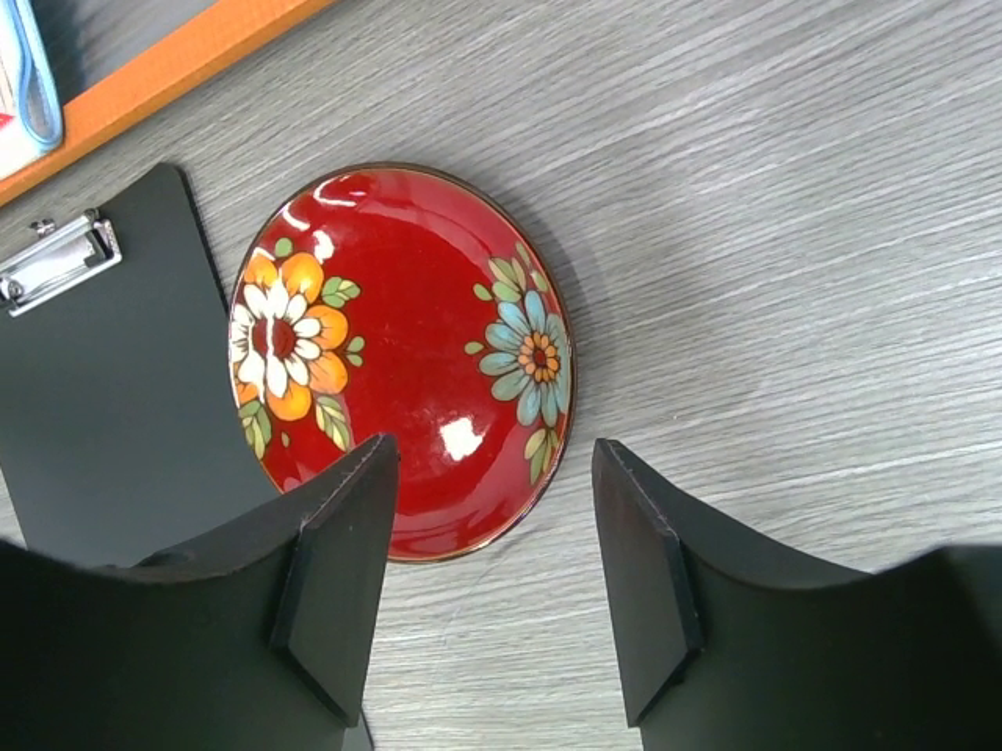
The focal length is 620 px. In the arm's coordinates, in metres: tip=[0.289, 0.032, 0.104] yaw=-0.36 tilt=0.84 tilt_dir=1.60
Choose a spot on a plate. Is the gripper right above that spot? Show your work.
Plate: at (398, 309)
Going straight down, the gripper lands at: (575, 405)
Gap right in the image ≈ -0.066 m
Gap up in the image ≈ 0.033 m
Image right, in the arm's axes = (cos(yaw), sin(yaw)) = (cos(-0.36), sin(-0.36)) = (0.936, -0.352)
Image up, in the arm's axes = (-sin(yaw), cos(yaw)) = (0.352, 0.936)
Move = gap right × image right + gap up × image up = -0.066 × (0.936, -0.352) + 0.033 × (0.352, 0.936) = (-0.050, 0.054) m
New position = tip + move = (0.289, 0.032) + (-0.050, 0.054) = (0.239, 0.086) m
Distance to move = √((-0.050)² + 0.054²) = 0.074 m
Lined up (within 0.02 m)? 0.074 ≥ 0.02, so no
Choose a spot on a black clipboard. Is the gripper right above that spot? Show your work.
Black clipboard: at (127, 460)
Going straight down, the gripper lands at: (575, 405)
Gap right in the image ≈ -0.251 m
Gap up in the image ≈ -0.051 m
Image right, in the arm's axes = (cos(yaw), sin(yaw)) = (cos(-0.36), sin(-0.36)) = (0.936, -0.352)
Image up, in the arm's axes = (-sin(yaw), cos(yaw)) = (0.352, 0.936)
Move = gap right × image right + gap up × image up = -0.251 × (0.936, -0.352) + (-0.051) × (0.352, 0.936) = (-0.253, 0.041) m
New position = tip + move = (0.289, 0.032) + (-0.253, 0.041) = (0.036, 0.073) m
Distance to move = √((-0.253)² + 0.041²) = 0.256 m
Lined up (within 0.02 m)? 0.256 ≥ 0.02, so no
